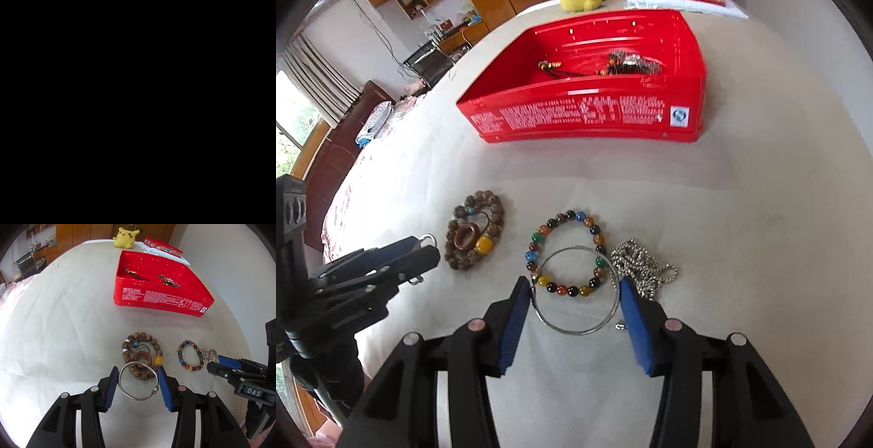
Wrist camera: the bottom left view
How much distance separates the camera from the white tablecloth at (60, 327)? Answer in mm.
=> 161 millimeters
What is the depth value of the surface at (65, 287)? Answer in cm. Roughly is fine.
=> 21 centimeters
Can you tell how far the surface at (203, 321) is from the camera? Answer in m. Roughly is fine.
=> 0.26 meters
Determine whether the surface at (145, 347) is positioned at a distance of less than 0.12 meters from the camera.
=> No
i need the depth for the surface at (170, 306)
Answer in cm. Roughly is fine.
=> 22 centimeters
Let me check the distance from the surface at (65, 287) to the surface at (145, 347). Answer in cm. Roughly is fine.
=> 27 centimeters
